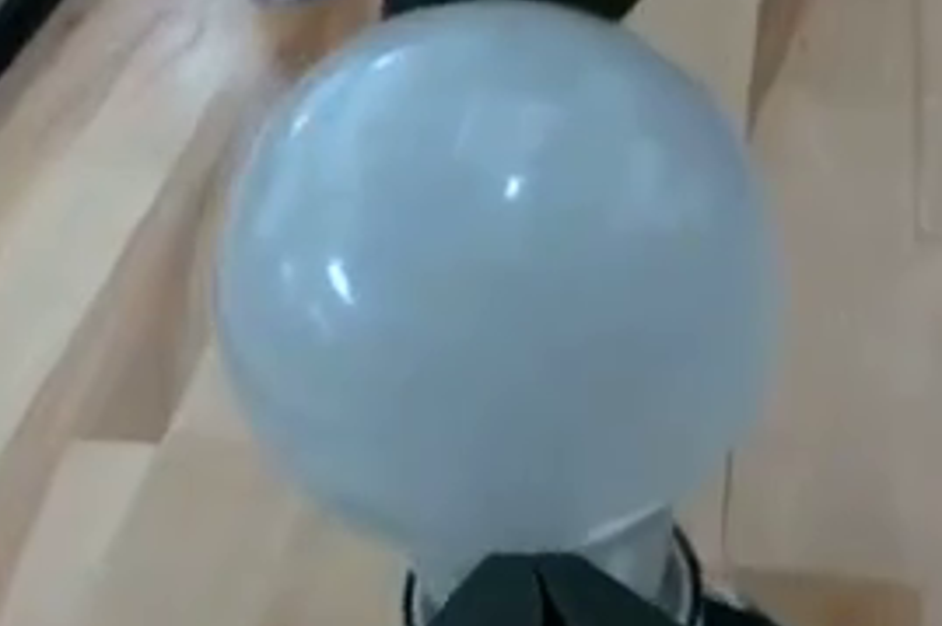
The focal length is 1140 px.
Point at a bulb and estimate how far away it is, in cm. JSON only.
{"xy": [492, 271], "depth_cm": 11.5}
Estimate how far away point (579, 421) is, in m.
0.120
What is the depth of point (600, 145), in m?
0.120
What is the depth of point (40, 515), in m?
0.289
